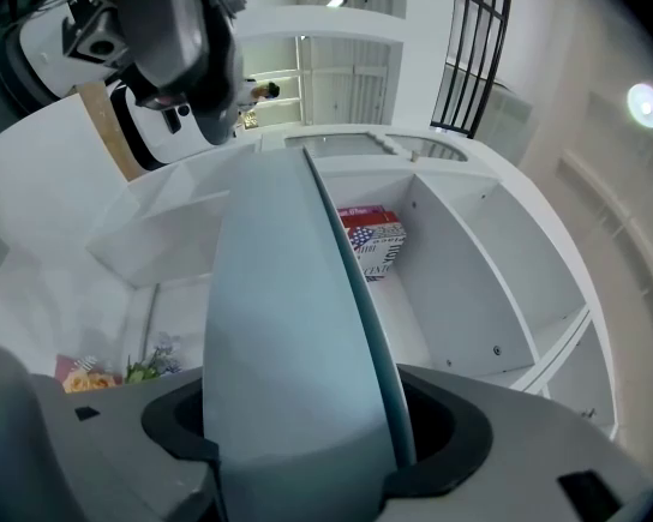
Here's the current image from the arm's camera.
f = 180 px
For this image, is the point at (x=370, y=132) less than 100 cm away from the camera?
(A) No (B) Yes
B

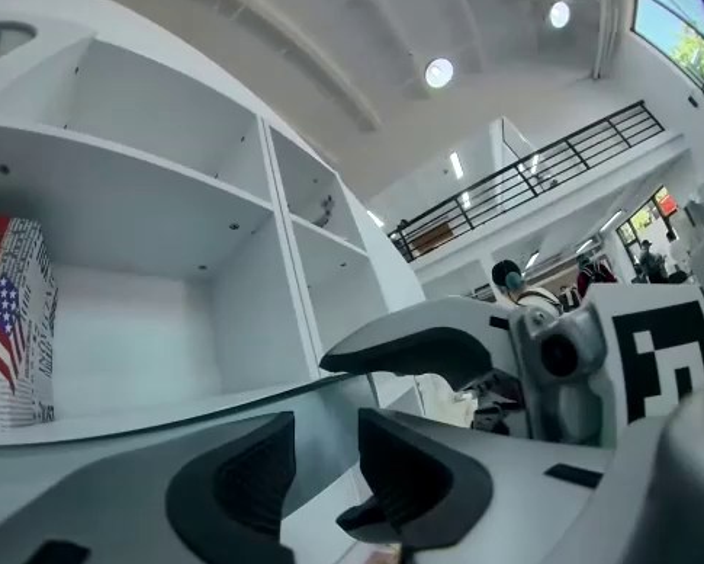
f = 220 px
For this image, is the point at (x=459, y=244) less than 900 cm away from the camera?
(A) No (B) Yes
B

